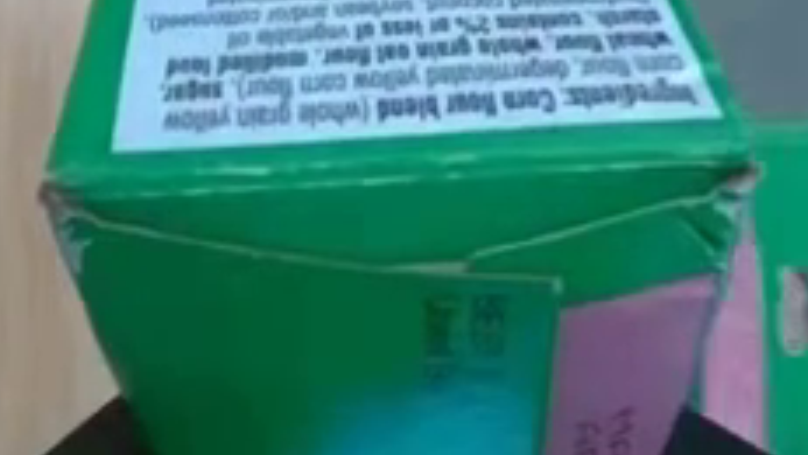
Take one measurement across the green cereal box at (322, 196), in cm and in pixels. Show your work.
Physical span ~ 4.1 cm
Opposite edges: (61, 125), (716, 303)
Span in the image = sqrt((716 - 61)**2 + (303 - 125)**2) = 679 px
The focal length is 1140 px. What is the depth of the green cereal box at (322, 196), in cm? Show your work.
Distance from the camera = focal length * physical span / span in the image = 1140 * 4.1 / 679 = 6.9 cm
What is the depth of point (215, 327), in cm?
7.0
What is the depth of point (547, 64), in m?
0.068
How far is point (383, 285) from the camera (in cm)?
6.7
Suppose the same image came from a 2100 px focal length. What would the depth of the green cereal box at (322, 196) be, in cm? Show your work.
Distance from the camera = focal length * physical span / span in the image = 2100 * 4.1 / 679 = 12.7 cm
